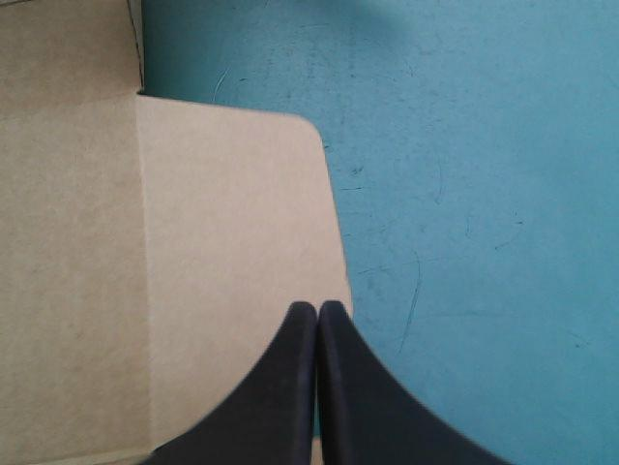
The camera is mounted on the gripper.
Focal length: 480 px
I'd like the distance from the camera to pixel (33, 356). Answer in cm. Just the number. 22.2
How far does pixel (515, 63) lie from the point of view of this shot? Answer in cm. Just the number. 28.5
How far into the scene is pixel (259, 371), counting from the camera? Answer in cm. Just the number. 8.6
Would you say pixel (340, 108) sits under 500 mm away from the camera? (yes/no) Yes
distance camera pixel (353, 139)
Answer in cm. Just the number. 26.9
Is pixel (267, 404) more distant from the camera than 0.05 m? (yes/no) Yes
